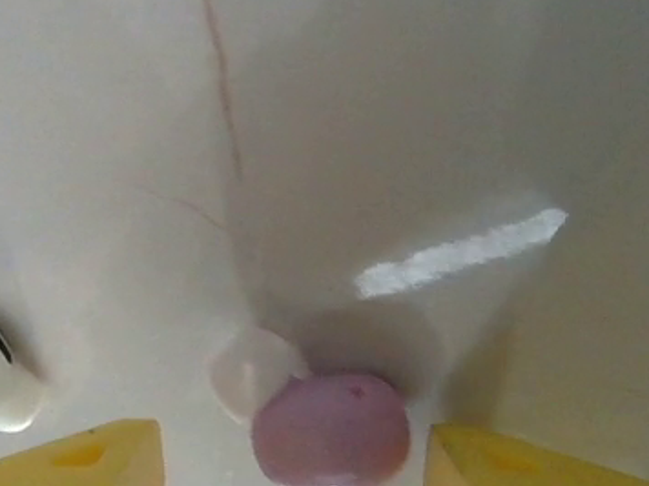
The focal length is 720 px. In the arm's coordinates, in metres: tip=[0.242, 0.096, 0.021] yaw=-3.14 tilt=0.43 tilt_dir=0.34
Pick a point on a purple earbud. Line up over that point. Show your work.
Purple earbud: pixel (330, 430)
Going straight down, the gripper lands at: (294, 454)
Offset right in the image ≈ 0.004 m
Offset up in the image ≈ 0.007 m
Image right, in the arm's axes = (cos(yaw), sin(yaw)) = (cos(-3.14), sin(-3.14)) = (-1.000, -0.002)
Image up, in the arm's axes = (-sin(yaw), cos(yaw)) = (0.002, -1.000)
Move = offset right × image right + offset up × image up = 0.004 × (-1.000, -0.002) + 0.007 × (0.002, -1.000) = (-0.004, -0.007) m
Goal = tip + move = (0.242, 0.096) + (-0.004, -0.007) = (0.238, 0.089) m
Distance to move = √((-0.004)² + (-0.007)²) = 0.008 m
Lined up to begin with (within 0.02 m)? 0.008 < 0.02, so yes
